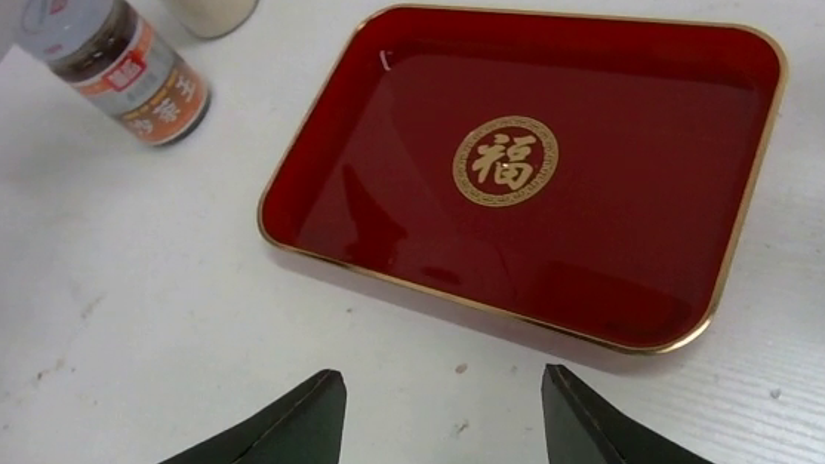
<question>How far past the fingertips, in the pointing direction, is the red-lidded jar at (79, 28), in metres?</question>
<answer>0.238 m.</answer>
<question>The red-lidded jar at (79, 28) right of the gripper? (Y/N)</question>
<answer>N.</answer>
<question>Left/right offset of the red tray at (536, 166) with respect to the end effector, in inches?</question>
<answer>Right: 1.7 in.</answer>
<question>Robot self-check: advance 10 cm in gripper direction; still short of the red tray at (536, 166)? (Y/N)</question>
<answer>Y.</answer>
